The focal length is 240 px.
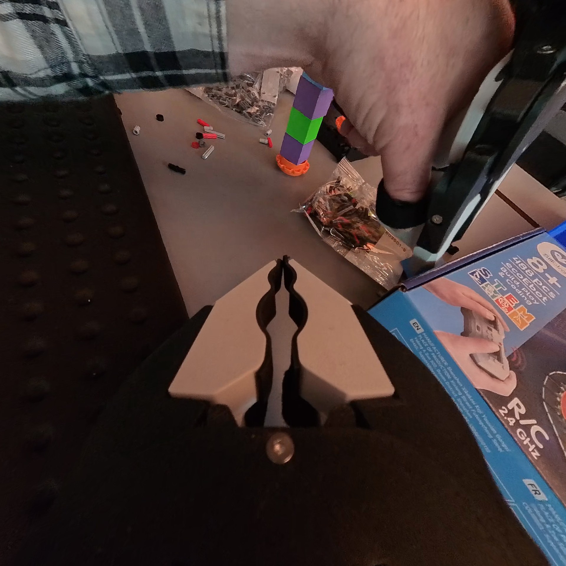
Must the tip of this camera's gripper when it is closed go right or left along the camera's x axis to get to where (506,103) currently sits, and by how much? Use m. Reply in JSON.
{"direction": "right", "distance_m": 0.086}

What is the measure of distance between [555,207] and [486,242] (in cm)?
25.9

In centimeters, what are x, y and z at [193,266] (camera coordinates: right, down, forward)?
(-7.1, -1.3, 18.8)

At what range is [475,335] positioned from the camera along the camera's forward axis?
5.69 inches

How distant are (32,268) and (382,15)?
21.5 cm

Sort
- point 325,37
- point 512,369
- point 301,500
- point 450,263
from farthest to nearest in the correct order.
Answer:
point 450,263
point 512,369
point 325,37
point 301,500

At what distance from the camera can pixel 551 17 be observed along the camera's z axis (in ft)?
0.264

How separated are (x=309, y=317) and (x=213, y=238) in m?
0.146

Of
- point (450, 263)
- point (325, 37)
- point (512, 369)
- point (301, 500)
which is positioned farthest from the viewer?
point (450, 263)

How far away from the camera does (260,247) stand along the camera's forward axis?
21.4 centimetres

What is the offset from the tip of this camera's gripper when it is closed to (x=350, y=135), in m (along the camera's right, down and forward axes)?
(0.045, -0.084, 0.006)

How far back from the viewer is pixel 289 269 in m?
0.121

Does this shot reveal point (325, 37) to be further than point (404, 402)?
Yes

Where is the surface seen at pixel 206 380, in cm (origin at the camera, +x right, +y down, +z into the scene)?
(-2.1, 2.7, 6.6)

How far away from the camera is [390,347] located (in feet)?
0.252

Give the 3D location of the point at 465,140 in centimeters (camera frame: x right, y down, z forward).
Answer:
(8.4, -6.6, 10.9)

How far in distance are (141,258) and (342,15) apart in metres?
0.163

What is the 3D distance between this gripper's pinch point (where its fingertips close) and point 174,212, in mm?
122

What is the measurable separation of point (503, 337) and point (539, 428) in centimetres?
4.9

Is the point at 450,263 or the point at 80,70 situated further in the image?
the point at 450,263

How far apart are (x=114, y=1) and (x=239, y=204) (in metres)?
0.150

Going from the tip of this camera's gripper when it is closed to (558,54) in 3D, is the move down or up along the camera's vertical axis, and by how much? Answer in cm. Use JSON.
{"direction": "up", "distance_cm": 6.3}

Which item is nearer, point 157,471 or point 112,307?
point 157,471

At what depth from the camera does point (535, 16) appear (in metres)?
0.083

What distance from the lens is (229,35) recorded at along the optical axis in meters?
0.104

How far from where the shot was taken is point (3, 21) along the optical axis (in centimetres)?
8.7

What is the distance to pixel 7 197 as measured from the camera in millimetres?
156
